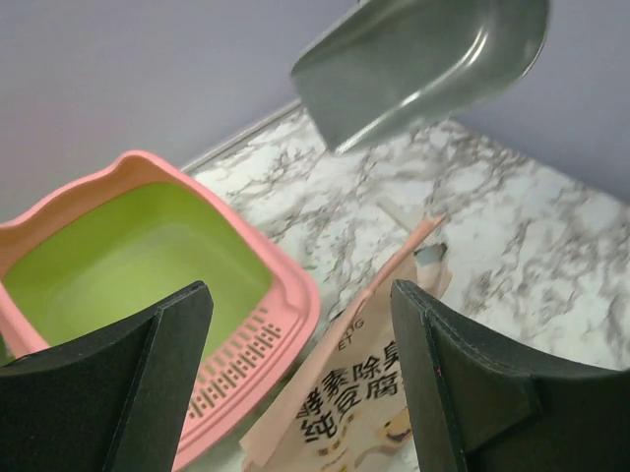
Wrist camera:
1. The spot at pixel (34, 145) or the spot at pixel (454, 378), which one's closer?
the spot at pixel (454, 378)
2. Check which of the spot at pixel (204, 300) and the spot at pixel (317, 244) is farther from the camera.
the spot at pixel (317, 244)
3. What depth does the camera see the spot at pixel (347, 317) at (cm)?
roughly 25 centimeters
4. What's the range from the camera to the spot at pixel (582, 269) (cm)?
roughly 59 centimeters
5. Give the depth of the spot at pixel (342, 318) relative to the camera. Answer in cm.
roughly 26 centimeters
